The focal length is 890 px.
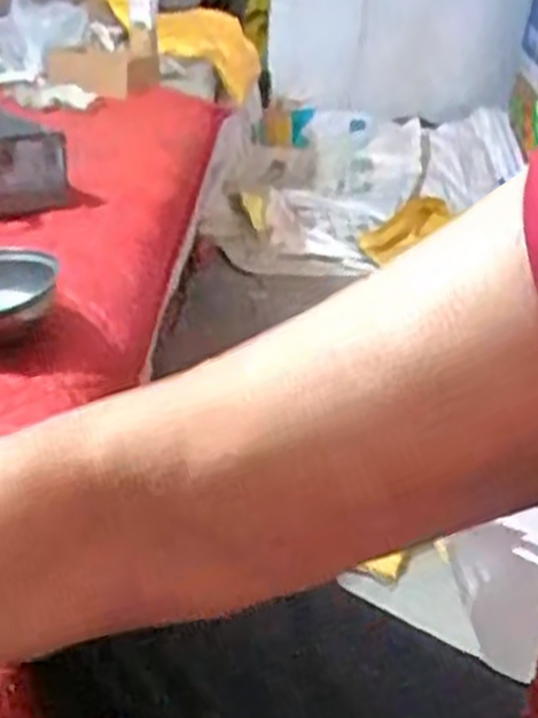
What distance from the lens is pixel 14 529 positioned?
0.871ft

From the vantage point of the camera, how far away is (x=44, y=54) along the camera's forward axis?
6.895 feet

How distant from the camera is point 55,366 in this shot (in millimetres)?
794

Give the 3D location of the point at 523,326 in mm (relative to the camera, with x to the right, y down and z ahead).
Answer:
(70, -8, 254)

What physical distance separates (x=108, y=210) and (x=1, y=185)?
17.0cm

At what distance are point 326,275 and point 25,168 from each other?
1295mm

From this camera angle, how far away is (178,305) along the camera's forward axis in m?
2.010

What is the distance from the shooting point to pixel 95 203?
1.169 metres

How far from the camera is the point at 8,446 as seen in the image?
285 mm

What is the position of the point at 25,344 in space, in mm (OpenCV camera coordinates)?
(-211, -12, 762)

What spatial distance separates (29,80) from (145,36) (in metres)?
0.525

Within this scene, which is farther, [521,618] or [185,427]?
[521,618]

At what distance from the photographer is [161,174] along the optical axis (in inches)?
57.65

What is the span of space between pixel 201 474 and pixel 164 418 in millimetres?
25

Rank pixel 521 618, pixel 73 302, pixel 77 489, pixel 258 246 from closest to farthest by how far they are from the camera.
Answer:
pixel 77 489 → pixel 521 618 → pixel 73 302 → pixel 258 246

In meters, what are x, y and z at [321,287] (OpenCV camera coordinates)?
(0.127, -0.172, 2.261)

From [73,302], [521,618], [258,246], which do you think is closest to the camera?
[521,618]

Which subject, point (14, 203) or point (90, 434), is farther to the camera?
point (14, 203)

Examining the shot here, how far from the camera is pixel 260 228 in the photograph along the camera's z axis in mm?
2601

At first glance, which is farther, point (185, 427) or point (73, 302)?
point (73, 302)

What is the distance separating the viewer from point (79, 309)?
82.2 centimetres

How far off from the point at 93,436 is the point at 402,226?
7.343ft

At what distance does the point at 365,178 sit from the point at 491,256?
2.658 meters
